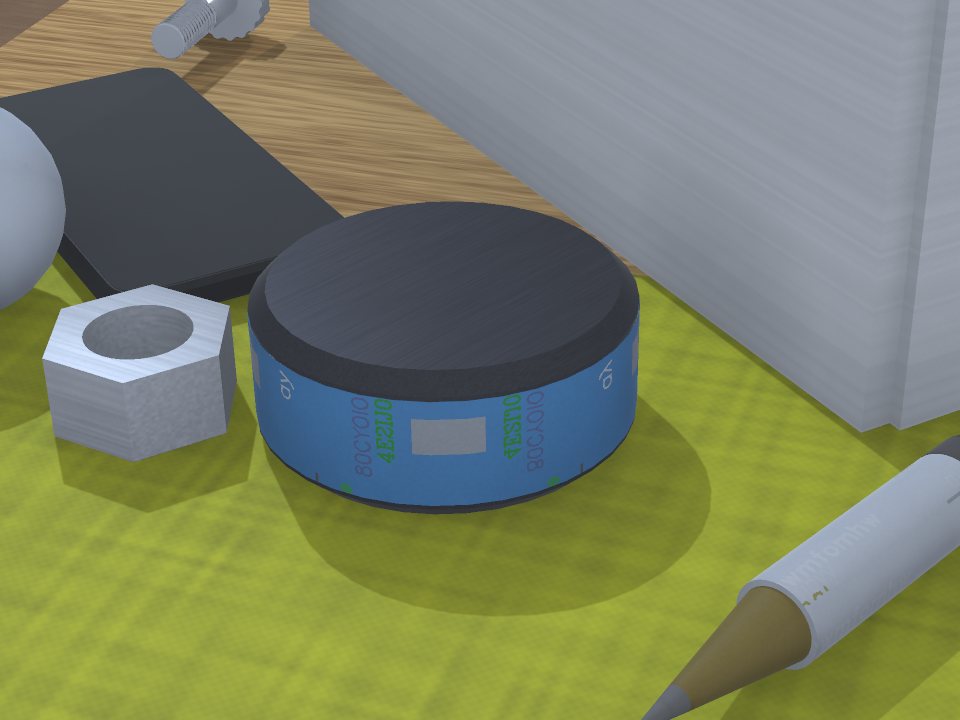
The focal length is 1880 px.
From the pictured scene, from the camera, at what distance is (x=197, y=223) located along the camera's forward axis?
0.487 meters

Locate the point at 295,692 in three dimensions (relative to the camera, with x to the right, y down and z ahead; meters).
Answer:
(-0.034, 0.061, 0.343)

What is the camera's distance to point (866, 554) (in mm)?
349

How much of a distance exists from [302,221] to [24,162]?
7.6 cm

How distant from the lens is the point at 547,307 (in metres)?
0.395

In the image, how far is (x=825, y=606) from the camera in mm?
339

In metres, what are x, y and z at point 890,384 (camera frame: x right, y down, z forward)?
(0.089, 0.005, 0.409)

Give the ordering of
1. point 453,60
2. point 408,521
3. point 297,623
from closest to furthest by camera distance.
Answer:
point 297,623
point 408,521
point 453,60

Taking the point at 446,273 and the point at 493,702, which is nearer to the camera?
the point at 493,702

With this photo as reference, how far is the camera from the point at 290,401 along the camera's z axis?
1.276 ft

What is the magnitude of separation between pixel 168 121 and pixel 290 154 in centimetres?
3.7

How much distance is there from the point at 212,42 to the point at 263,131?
78mm

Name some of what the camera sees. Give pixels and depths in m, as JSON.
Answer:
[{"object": "bolt", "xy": [204, 21], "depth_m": 0.594}, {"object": "phone", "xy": [164, 187], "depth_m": 0.506}]

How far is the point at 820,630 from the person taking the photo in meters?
0.337

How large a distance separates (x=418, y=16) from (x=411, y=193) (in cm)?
6.7

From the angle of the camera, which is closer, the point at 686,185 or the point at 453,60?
the point at 686,185

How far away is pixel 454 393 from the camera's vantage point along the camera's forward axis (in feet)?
1.221

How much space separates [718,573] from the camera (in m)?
0.372
